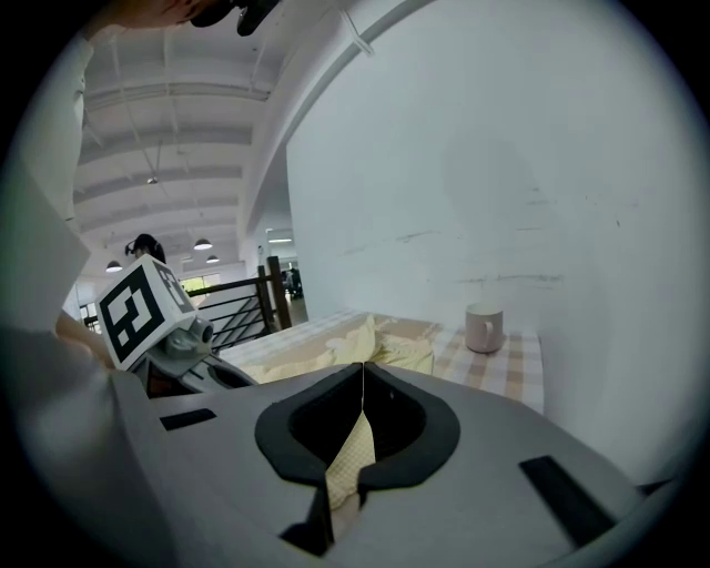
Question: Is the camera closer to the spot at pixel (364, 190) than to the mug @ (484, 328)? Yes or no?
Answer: No

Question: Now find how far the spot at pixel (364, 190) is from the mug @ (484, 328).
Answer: 621 mm

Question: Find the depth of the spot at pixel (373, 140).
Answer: 537 mm

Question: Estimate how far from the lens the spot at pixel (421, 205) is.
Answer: 471 mm

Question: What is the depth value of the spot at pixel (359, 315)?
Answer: 716 mm

